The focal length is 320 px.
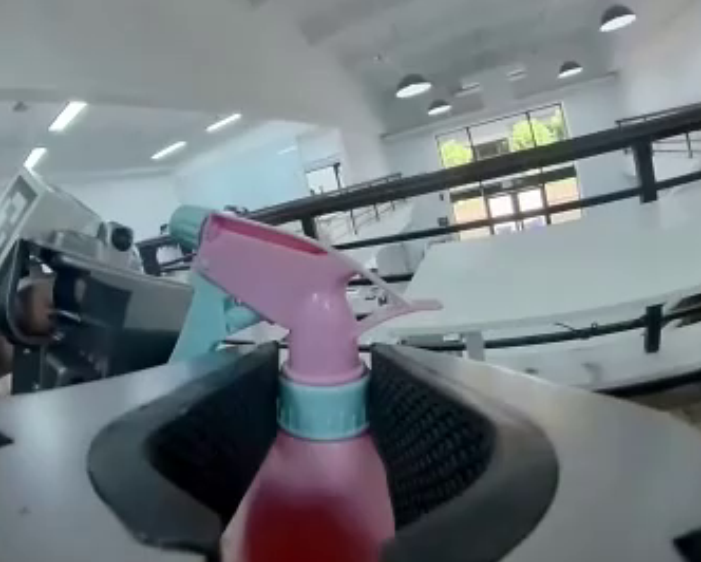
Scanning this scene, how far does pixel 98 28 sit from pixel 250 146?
4446mm

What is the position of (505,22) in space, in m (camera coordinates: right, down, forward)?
(3.223, -4.847, 4.599)

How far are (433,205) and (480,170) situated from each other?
666.5 cm

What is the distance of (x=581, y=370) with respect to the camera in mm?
1317

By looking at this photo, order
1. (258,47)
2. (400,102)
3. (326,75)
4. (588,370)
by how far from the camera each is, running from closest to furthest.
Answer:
1. (588,370)
2. (258,47)
3. (326,75)
4. (400,102)

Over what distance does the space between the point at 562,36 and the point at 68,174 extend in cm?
1118.4

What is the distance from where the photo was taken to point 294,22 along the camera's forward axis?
4062 mm

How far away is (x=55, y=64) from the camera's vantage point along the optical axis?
1687 mm

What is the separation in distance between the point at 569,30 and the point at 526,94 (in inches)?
68.82

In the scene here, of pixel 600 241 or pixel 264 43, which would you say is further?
pixel 264 43

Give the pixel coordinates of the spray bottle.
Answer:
[307, 527]

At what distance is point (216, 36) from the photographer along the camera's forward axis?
303.4 cm

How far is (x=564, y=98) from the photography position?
19.751ft

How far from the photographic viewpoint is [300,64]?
178.51 inches

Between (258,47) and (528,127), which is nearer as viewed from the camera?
(258,47)

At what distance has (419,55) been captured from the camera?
18.684ft

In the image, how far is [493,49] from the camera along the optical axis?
5579 mm

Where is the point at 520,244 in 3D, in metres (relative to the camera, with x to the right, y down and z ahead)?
(0.575, -0.104, 1.020)
